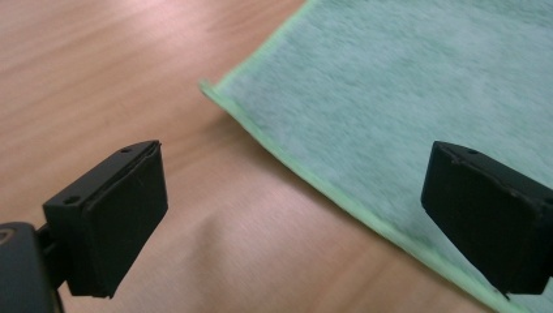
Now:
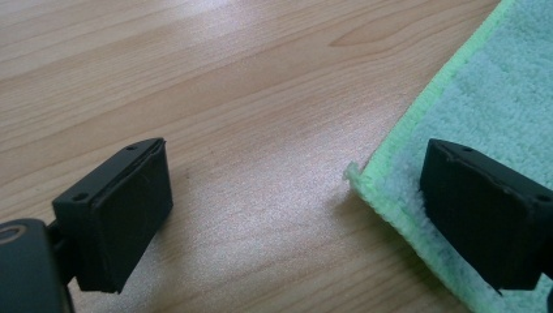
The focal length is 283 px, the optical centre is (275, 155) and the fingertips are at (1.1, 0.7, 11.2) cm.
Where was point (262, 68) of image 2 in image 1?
[161, 51]
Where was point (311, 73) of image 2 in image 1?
[192, 50]
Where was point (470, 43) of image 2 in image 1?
[296, 14]
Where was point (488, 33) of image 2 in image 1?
[310, 6]
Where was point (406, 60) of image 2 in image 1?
[257, 33]
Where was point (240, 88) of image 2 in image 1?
[144, 65]
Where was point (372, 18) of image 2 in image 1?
[236, 9]
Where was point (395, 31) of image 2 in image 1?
[253, 16]
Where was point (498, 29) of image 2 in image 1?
[318, 2]
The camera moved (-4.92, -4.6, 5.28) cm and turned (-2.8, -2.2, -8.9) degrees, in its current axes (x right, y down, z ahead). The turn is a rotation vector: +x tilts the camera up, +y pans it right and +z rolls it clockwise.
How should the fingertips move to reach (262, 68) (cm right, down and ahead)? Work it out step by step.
In image 1: (161, 51)
Lens distortion: small
Corrected for the turn = (161, 51) rotated by (2.8, 2.2, 8.9) degrees = (190, 21)
Parallax in x = 190 - 262 = -72 px
Pixels from centre = 190 - 275 = -85 px
Depth = (focal length * move right - pixels from centre * move ahead) / parallax = (283 * (-4.92) - (-85) * 5.28) / (-72) = (-1392.36 - (-448.8)) / (-72) = -943.56 / (-72) = 13.1 cm
Right of the camera = (x - centre x) * depth / focal length = (262 - 275) * 13.1 / 283 = -0.6 cm
Down from the camera = (y - centre y) * depth / focal length = (68 - 155) * 13.1 / 283 = -4.0 cm
Offset = (right, down, depth) - fingertips = (-0.6, -4.0, 13.1) - (1.1, 0.7, 11.2) = (-1.7, -4.7, 1.9) cm
Between the fingers? no
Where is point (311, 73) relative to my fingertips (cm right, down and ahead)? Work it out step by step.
In image 1: (192, 50)
Lens distortion: small
Corrected for the turn = (192, 50) rotated by (2.8, 2.2, 8.9) degrees = (220, 24)
Parallax in x = 220 - 311 = -91 px
Pixels from centre = 220 - 275 = -55 px
Depth = (focal length * move right - pixels from centre * move ahead) / parallax = (283 * (-4.92) - (-55) * 5.28) / (-91) = (-1392.36 - (-290.4)) / (-91) = -1101.96 / (-91) = 12.1 cm
Right of the camera = (x - centre x) * depth / focal length = (311 - 275) * 12.1 / 283 = 1.5 cm
Down from the camera = (y - centre y) * depth / focal length = (73 - 155) * 12.1 / 283 = -3.5 cm
Offset = (right, down, depth) - fingertips = (1.5, -3.5, 12.1) - (1.1, 0.7, 11.2) = (0.4, -4.2, 0.9) cm
Between the fingers? no
